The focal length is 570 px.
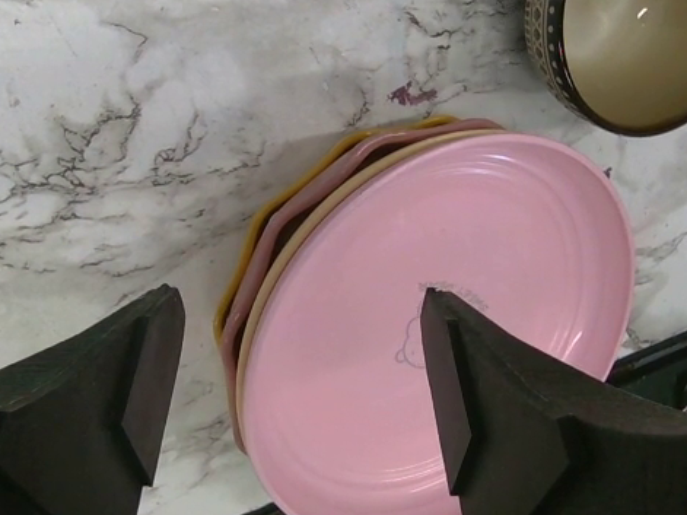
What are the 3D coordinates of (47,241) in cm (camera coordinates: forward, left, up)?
(22.9, 12.1, 0.7)

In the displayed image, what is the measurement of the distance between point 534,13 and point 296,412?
0.199 m

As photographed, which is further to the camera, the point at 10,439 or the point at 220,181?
the point at 220,181

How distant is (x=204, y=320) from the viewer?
270 millimetres

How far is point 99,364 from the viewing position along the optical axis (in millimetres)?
94

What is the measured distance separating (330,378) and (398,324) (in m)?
0.039

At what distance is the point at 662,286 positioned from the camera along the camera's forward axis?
404mm

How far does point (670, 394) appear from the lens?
44.8cm

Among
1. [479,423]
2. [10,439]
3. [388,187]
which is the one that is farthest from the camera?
[388,187]

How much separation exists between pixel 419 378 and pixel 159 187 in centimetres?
14.9

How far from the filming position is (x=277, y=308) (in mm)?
204

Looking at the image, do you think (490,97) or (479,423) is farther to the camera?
(490,97)

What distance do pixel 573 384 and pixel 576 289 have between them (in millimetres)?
223

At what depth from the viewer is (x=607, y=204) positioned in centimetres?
25.8

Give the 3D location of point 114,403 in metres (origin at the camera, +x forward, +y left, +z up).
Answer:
(0.100, 0.040, -0.026)

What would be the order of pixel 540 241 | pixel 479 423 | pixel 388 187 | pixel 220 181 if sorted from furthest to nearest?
pixel 540 241 > pixel 220 181 > pixel 388 187 > pixel 479 423

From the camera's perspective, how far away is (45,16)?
0.202 metres

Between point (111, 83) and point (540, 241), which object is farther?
point (540, 241)

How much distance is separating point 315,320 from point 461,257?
0.073 m

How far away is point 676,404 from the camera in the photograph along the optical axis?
456 mm

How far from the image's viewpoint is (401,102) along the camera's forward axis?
0.274 meters

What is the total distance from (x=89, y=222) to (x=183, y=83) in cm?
6.9

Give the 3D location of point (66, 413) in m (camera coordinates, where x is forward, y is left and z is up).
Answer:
(0.081, 0.040, -0.022)
